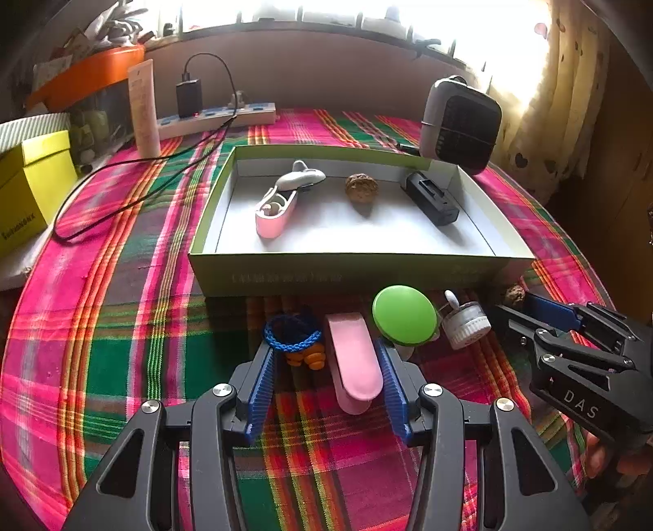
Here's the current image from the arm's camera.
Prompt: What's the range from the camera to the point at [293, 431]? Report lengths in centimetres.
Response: 10.0

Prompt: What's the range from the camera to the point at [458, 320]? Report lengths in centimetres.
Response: 12.4

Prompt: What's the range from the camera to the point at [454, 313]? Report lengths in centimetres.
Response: 12.7

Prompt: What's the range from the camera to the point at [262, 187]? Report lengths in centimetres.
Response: 21.6

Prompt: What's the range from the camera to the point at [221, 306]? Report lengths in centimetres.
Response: 13.6

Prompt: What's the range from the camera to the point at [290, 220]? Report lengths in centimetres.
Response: 18.9

